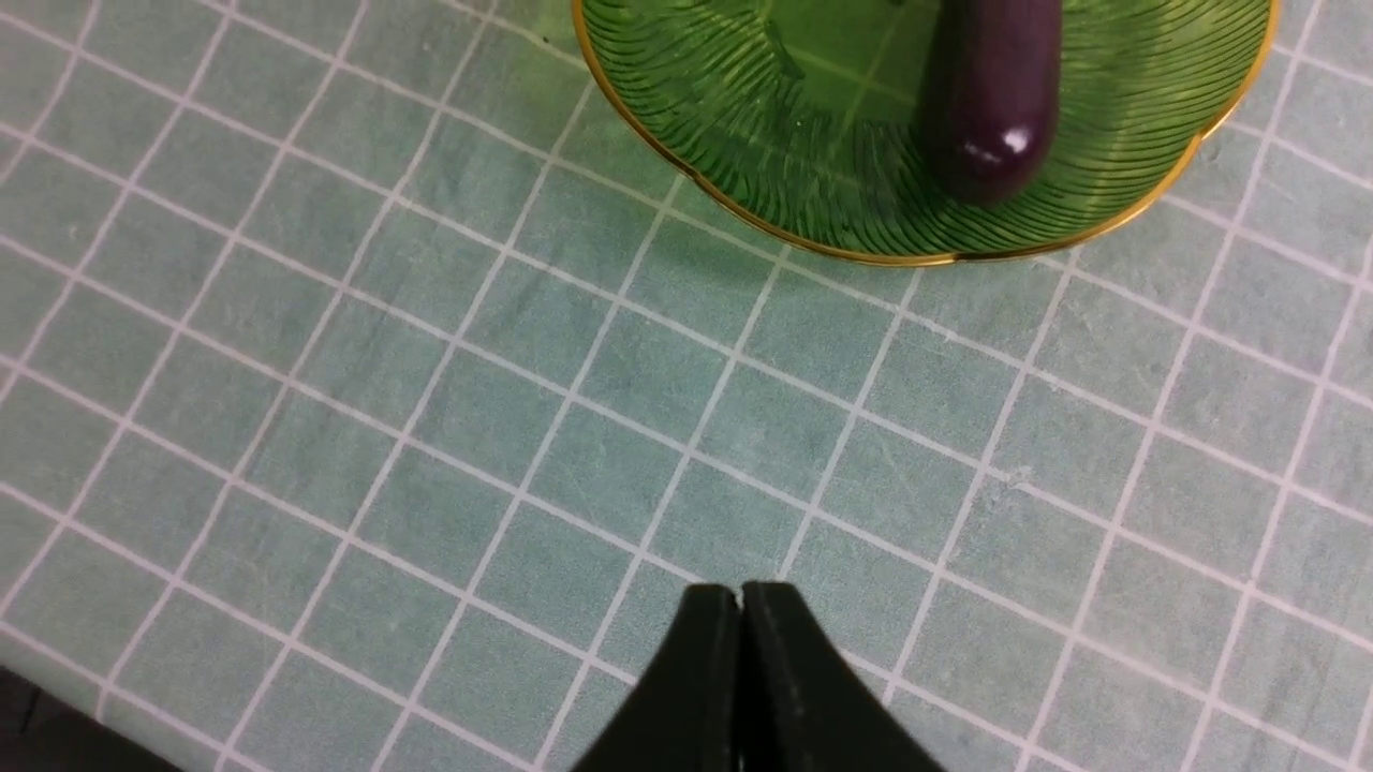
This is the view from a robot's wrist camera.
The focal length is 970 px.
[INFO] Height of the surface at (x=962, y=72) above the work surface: 4cm
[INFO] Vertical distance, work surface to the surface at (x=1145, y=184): 3cm
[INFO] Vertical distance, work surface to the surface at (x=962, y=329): 0cm
